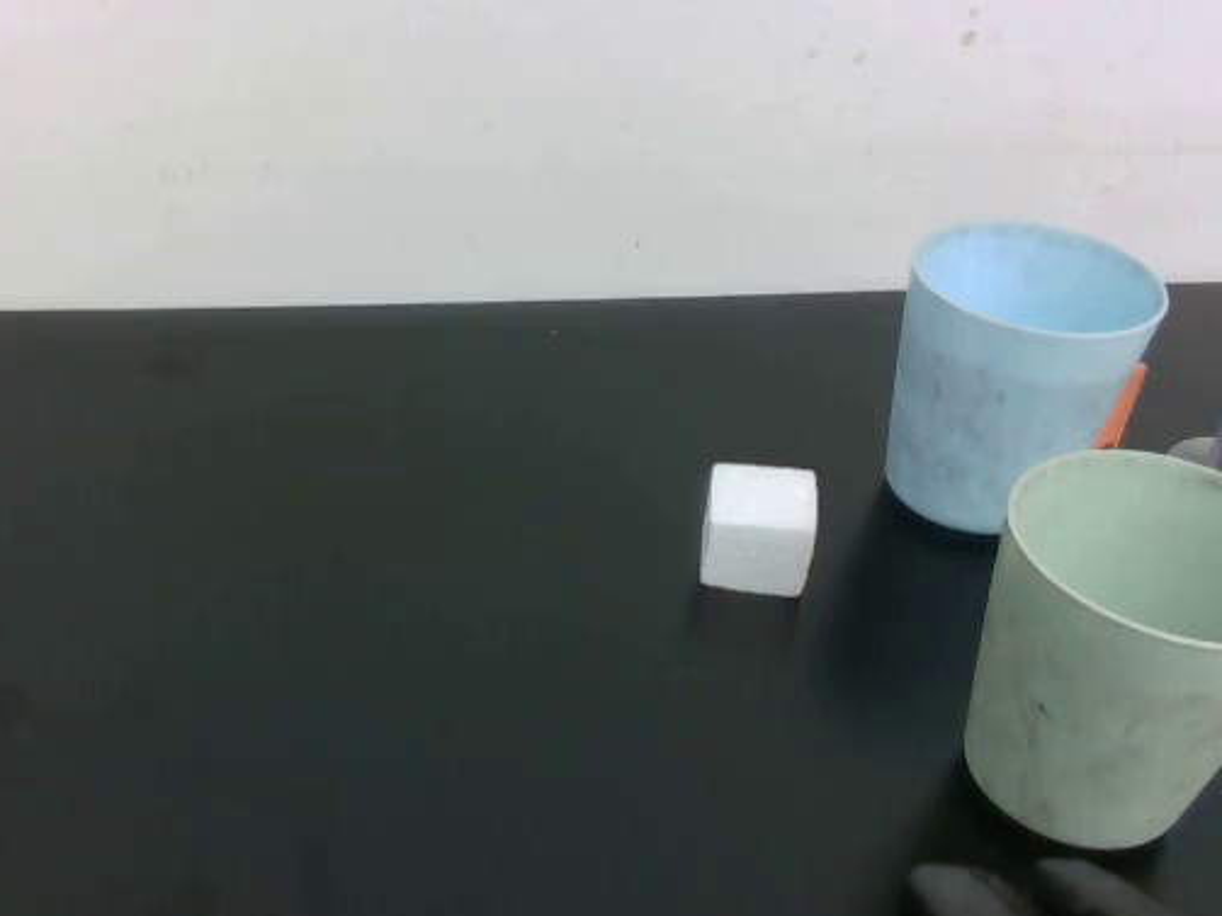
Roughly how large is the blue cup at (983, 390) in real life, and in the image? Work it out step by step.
Real size ≈ 10.5 cm
Edges: (919, 513), (1067, 232)
Size in pixels = √((1067 − 919)² + (513 − 232)²) = 318 px
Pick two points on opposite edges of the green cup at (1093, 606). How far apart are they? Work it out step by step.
Real size ≈ 10.7 cm
Edges: (1093, 453), (1093, 846)
Size in pixels = 846 − 453 = 393 px
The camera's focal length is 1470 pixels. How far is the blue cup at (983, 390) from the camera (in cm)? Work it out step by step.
Distance = focal length × real size / size in pixels = 1470 × 10.5 / 318 = 48.5 cm
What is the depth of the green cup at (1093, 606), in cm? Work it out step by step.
Distance = focal length × real size / size in pixels = 1470 × 10.7 / 393 = 40.0 cm
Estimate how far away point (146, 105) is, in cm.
57.2
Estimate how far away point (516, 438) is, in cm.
55.6
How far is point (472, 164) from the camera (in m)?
0.60
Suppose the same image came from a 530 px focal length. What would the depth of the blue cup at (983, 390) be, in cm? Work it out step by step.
Distance = focal length × real size / size in pixels = 530 × 10.5 / 318 = 17.5 cm
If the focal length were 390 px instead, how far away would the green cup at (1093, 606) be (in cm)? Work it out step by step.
Distance = focal length × real size / size in pixels = 390 × 10.7 / 393 = 10.6 cm
